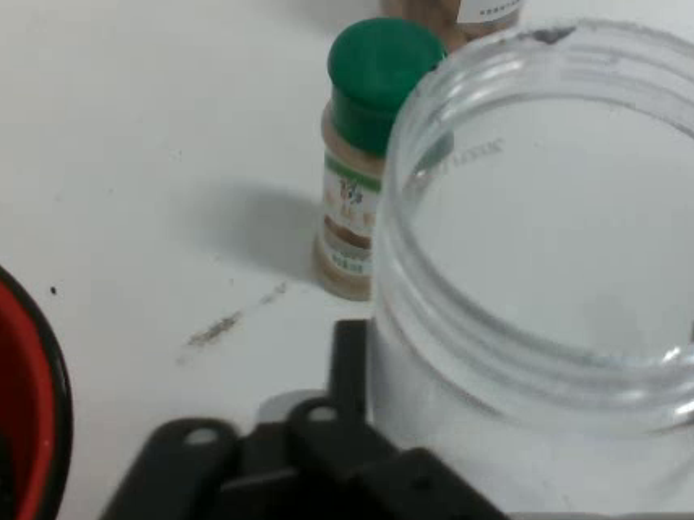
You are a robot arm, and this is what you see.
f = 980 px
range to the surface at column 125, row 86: 40.6 cm
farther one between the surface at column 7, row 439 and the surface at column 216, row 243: The surface at column 216, row 243
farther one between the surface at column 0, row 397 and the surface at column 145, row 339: The surface at column 145, row 339
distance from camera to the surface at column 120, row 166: 38.1 cm
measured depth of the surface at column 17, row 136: 38.7 cm
